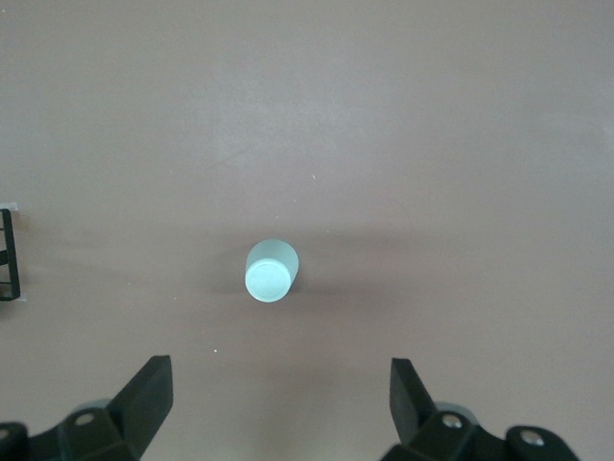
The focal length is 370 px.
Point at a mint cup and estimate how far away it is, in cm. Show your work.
Location: (271, 268)
Edge pixels: (246, 264), (295, 276)
Apparent size = √((295 - 246)² + (276 - 264)²) = 50 px
Real size ≈ 6.2 cm
Depth = focal length · real size / apparent size = 370 · 6.2 / 50 = 45.9 cm
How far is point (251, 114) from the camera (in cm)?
50.2
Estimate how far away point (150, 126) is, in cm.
50.1
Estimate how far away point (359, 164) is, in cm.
51.8
